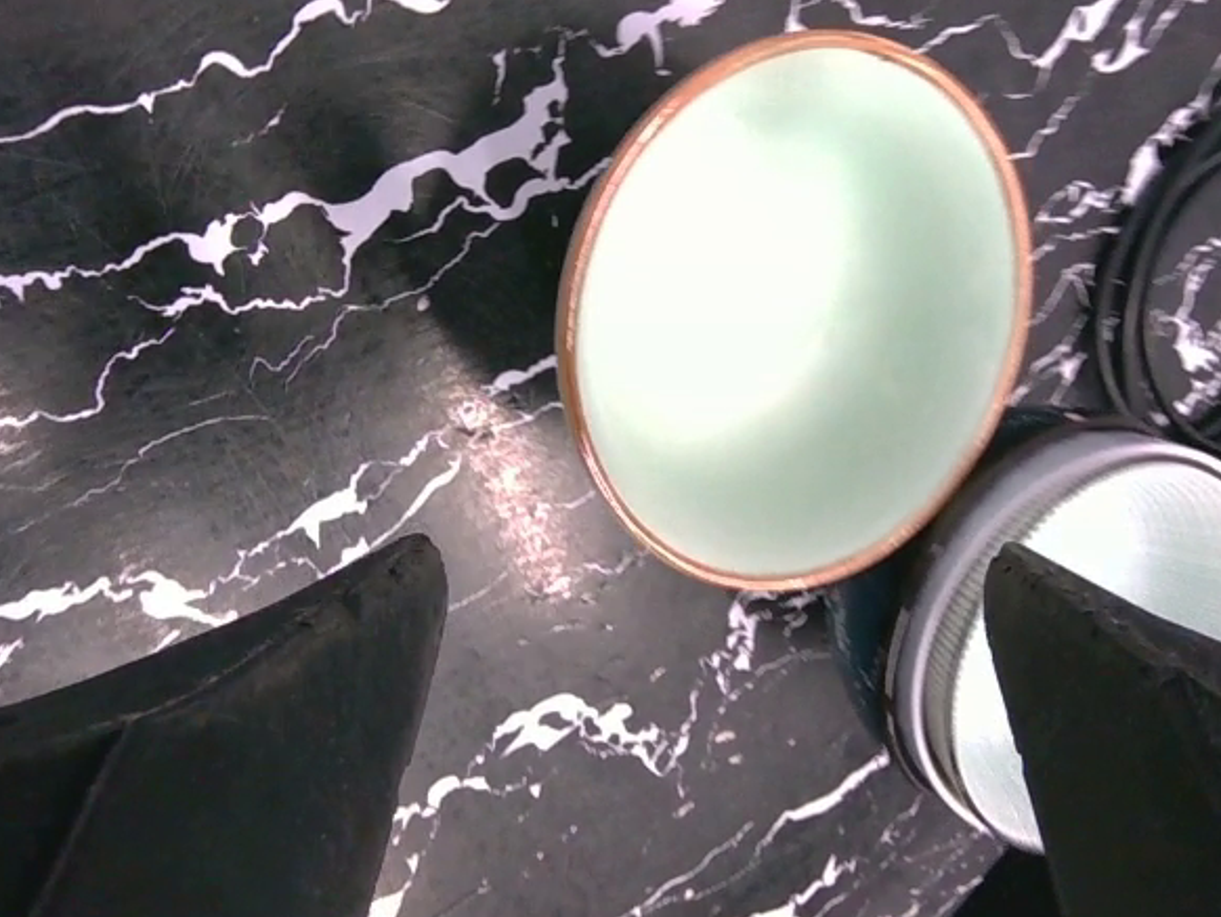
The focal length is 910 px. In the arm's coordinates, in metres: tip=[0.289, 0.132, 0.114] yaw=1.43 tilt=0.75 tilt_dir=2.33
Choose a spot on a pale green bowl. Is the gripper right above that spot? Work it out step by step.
Pale green bowl: at (798, 305)
Spot straight below the gripper: (616, 484)
Offset right in the image ≈ 0.069 m
Offset up in the image ≈ 0.026 m
Image right, in the arm's axes = (cos(yaw), sin(yaw)) = (cos(1.43), sin(1.43)) = (0.140, 0.990)
Image up, in the arm's axes = (-sin(yaw), cos(yaw)) = (-0.990, 0.140)
Move = offset right · image right + offset up · image up = 0.069 · (0.140, 0.990) + 0.026 · (-0.990, 0.140) = (-0.016, 0.072) m
New position = tip + move = (0.289, 0.132) + (-0.016, 0.072) = (0.273, 0.204) m
Distance to move = √((-0.016)² + 0.072²) = 0.074 m
Lined up (within 0.02 m)? 0.074 ≥ 0.02, so no
